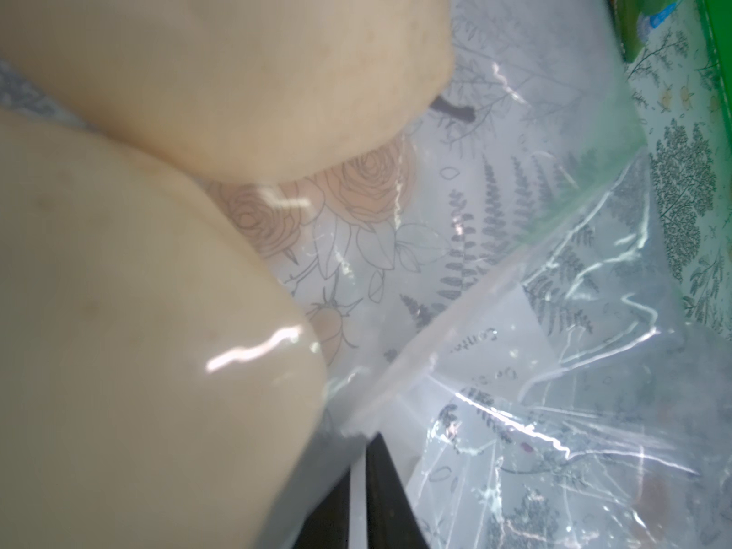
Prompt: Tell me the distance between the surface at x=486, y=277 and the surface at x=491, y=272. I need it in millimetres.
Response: 4mm

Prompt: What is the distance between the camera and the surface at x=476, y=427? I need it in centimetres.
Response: 12.3cm

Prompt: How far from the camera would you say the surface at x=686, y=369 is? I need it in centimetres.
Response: 20.4cm

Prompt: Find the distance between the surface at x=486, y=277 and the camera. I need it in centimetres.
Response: 12.8cm

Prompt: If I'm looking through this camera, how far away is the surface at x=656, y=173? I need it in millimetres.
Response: 196mm

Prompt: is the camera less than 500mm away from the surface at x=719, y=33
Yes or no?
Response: yes

